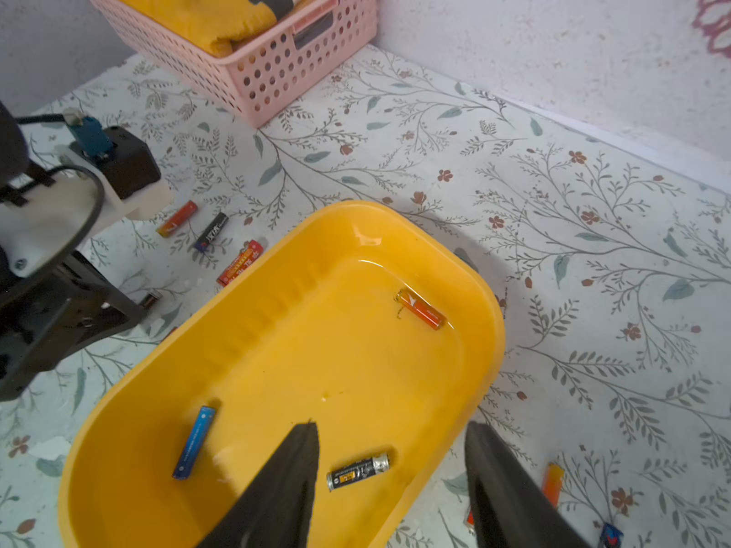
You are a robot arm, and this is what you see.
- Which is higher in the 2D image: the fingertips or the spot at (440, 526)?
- In the 2D image, the fingertips appear higher than the spot at (440, 526).
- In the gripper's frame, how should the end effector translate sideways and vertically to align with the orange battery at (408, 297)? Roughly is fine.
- Right 1 inch / down 2 inches.
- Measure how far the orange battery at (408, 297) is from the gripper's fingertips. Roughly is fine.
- 7 inches.
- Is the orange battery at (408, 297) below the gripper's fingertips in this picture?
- No.
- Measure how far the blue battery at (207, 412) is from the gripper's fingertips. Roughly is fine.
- 8 inches.
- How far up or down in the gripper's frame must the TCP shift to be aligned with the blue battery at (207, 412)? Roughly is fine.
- Go 4 inches down.
